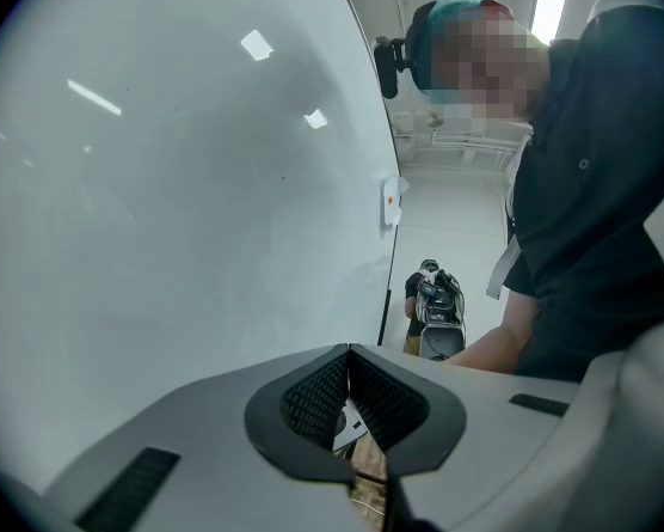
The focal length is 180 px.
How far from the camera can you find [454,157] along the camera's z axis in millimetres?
1878

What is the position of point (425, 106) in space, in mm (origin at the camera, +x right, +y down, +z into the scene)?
(928, -1610, 1295)

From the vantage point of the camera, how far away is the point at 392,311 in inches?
78.83

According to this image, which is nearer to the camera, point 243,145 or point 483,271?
point 243,145

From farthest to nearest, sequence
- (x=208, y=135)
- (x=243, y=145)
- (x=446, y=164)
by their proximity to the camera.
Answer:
(x=446, y=164)
(x=243, y=145)
(x=208, y=135)

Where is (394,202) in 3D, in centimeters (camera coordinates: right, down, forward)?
(25.2, -25.6, 67.4)

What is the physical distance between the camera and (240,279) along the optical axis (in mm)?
154

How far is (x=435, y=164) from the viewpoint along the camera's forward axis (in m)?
2.12

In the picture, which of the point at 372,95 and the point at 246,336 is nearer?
the point at 246,336

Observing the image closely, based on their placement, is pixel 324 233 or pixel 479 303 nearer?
pixel 324 233

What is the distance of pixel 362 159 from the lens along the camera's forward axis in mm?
355

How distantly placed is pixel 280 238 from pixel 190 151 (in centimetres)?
11.6

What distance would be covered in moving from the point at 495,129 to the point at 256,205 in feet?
8.64

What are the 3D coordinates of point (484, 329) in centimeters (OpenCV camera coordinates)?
(165.5, 73.2, 155.8)

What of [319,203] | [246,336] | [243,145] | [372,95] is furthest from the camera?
[372,95]

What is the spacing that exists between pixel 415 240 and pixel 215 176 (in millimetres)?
2252

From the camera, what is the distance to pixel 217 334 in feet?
0.45

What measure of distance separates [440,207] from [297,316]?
2.44 m

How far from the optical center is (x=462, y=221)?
1.88 m

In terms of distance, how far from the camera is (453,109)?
48.44 inches

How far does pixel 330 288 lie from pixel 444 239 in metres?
2.14

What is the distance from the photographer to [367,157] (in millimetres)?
379

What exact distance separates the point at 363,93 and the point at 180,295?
0.49m
